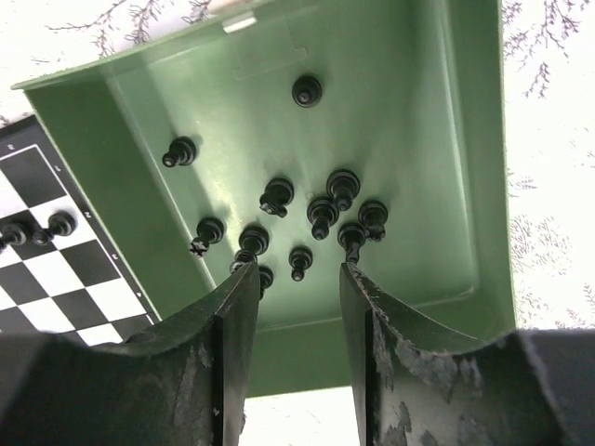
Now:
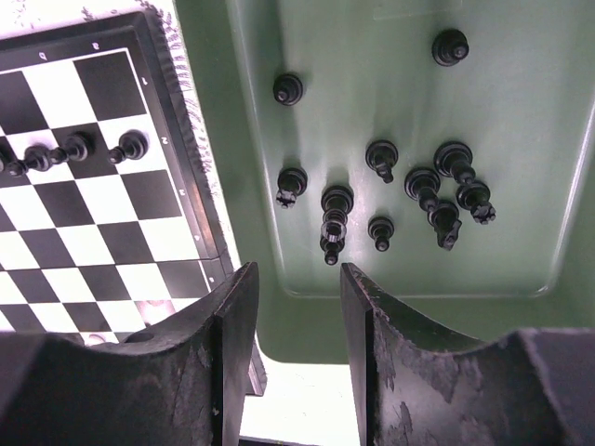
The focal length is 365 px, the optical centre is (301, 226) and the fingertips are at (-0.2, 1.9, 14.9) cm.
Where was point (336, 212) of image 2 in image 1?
[244, 253]
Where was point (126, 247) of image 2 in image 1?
[81, 313]
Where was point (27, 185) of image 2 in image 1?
out of view
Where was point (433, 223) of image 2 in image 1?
[344, 245]
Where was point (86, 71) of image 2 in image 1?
[8, 168]
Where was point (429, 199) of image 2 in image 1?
[318, 228]
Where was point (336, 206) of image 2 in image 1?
[249, 247]
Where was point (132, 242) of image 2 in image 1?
[85, 307]
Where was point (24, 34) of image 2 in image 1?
out of view
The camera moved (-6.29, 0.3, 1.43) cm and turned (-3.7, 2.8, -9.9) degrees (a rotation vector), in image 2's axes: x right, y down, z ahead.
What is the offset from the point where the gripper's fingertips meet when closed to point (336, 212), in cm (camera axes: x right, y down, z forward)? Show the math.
Match in image 1: (244, 253)
Lens distortion: small
Corrected for the turn = (244, 253) rotated by (3.7, -2.8, 9.9) degrees = (224, 218)
Disparity in x = 224 - 336 = -112 px
Pixels from centre = 224 - 301 = -77 px
Depth = (focal length * move right - pixels from centre * move ahead) / disparity = (365 * (-6.29) - (-77) * 1.43) / (-112) = (-2295.85 - (-110.11)) / (-112) = -2185.74 / (-112) = 19.5 cm
Right of the camera = (x - centre x) * depth / focal length = (336 - 301) * 19.5 / 365 = 1.9 cm
Down from the camera = (y - centre y) * depth / focal length = (212 - 226) * 19.5 / 365 = -0.7 cm
From the fingertips = (right, down, depth) - fingertips = (1.9, -0.7, 19.5) - (-0.2, 1.9, 14.9) = (2.1, -2.6, 4.6) cm
If I closed now, would that point be between the fingertips? no
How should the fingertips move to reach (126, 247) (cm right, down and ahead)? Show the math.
Match in image 1: (81, 313)
Lens distortion: small
Corrected for the turn = (81, 313) rotated by (3.7, -2.8, 9.9) degrees = (48, 250)
Disparity in x = 48 - 126 = -78 px
Pixels from centre = 48 - 301 = -253 px
Depth = (focal length * move right - pixels from centre * move ahead) / disparity = (365 * (-6.29) - (-253) * 1.43) / (-78) = (-2295.85 - (-361.79)) / (-78) = -1934.06 / (-78) = 24.8 cm
Right of the camera = (x - centre x) * depth / focal length = (126 - 301) * 24.8 / 365 = -11.9 cm
Down from the camera = (y - centre y) * depth / focal length = (247 - 226) * 24.8 / 365 = 1.4 cm
From the fingertips = (right, down, depth) - fingertips = (-11.9, 1.4, 24.8) - (-0.2, 1.9, 14.9) = (-11.7, -0.5, 9.9) cm
If I closed now, would that point be between the fingertips? no
